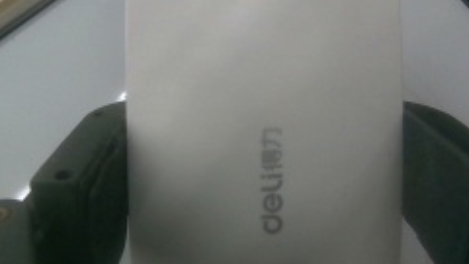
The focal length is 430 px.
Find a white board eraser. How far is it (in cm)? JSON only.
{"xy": [264, 32], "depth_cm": 8.9}
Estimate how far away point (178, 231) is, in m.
0.087
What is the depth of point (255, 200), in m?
0.088
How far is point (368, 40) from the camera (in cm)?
9.2
